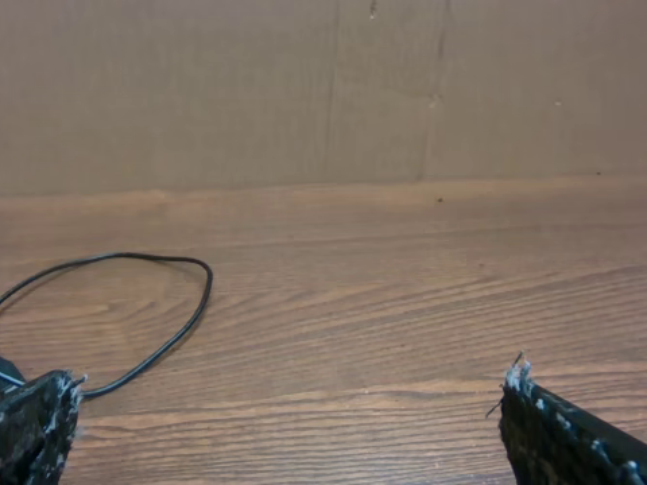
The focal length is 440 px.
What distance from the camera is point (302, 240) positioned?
0.49m

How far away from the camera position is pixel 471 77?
2.011 ft

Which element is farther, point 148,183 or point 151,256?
point 148,183

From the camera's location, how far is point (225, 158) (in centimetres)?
59.1

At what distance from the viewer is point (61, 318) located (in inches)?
13.94

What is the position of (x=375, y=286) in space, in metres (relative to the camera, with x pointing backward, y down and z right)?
(-0.422, 0.042, 0.049)

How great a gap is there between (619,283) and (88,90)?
62.7 centimetres

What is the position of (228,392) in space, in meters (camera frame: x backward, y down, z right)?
(-0.302, 0.105, -0.067)

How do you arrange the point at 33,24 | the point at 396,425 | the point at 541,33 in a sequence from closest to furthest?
the point at 396,425 < the point at 33,24 < the point at 541,33

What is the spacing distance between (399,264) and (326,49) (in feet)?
0.96

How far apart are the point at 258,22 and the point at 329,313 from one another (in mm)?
365

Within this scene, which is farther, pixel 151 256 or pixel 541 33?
pixel 541 33

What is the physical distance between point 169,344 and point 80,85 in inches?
14.48

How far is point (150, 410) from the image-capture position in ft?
0.93

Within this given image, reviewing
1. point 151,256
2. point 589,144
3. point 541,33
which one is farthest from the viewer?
point 589,144

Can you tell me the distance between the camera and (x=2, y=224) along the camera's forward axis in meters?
0.49

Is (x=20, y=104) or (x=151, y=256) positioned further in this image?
(x=20, y=104)

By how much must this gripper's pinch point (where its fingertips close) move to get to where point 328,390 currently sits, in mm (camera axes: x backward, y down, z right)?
(-216, 71, 10)

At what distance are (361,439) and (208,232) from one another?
302 mm

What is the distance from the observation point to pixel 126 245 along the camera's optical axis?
0.46 m

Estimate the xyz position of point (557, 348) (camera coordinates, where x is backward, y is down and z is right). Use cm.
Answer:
(-36.4, 8.6, 18.8)

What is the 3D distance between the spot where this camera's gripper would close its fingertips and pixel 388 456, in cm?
20.5

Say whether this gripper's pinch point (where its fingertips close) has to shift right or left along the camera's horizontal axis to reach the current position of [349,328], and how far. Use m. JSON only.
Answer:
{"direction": "right", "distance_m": 0.029}

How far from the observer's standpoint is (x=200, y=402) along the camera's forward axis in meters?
0.29

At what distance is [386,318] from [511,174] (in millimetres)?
433

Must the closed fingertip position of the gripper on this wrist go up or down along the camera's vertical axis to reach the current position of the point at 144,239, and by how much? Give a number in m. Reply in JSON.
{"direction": "up", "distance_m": 0.038}

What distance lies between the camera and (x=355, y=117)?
0.60 metres
